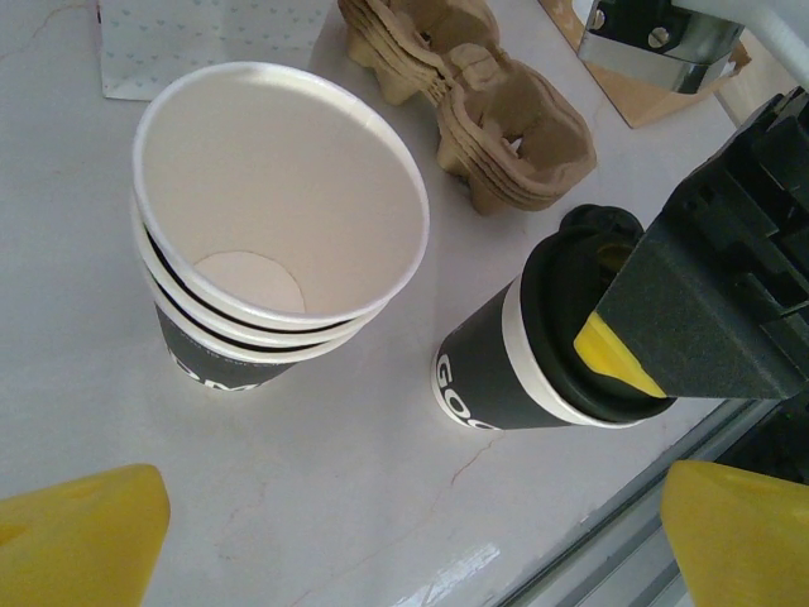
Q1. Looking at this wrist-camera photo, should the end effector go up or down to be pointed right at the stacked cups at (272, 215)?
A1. up

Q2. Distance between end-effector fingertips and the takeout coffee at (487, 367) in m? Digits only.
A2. 0.153

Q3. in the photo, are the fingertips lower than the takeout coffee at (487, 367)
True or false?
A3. True

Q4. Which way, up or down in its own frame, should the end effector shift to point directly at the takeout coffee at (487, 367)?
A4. down

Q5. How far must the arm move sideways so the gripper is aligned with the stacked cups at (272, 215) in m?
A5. left 0.061

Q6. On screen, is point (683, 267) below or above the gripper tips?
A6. Above

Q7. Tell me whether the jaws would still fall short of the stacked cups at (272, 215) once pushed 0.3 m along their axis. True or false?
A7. False

